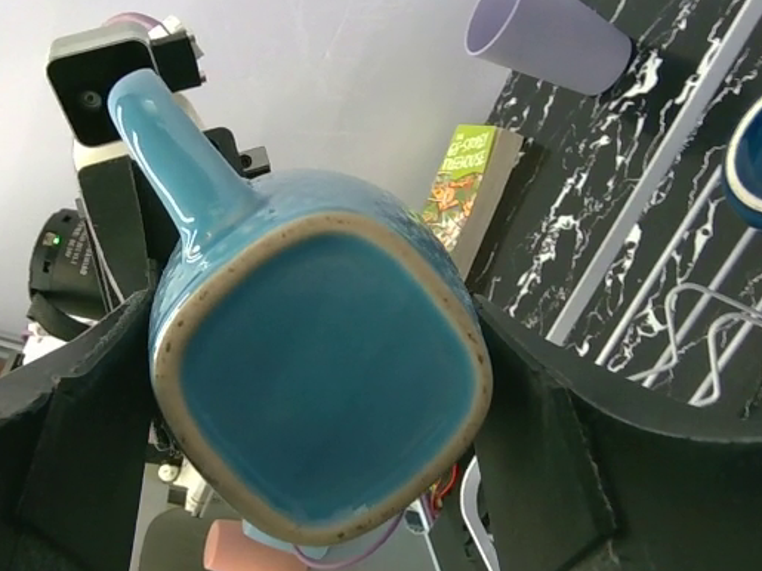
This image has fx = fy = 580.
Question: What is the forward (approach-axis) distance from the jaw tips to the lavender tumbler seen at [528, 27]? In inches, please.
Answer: About 13.9 in.

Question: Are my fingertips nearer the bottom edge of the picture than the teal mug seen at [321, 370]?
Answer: No.

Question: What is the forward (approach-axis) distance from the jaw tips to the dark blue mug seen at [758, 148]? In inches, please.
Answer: About 4.2 in.

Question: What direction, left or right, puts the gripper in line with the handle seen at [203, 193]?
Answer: Confirmed: left.

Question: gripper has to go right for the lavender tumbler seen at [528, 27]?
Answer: yes

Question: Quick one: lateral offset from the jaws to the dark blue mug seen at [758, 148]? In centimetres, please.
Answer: 19.2 cm to the right to line up with the dark blue mug seen at [758, 148].

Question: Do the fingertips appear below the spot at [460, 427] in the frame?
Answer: No.

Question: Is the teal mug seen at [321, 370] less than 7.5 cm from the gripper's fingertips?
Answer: yes

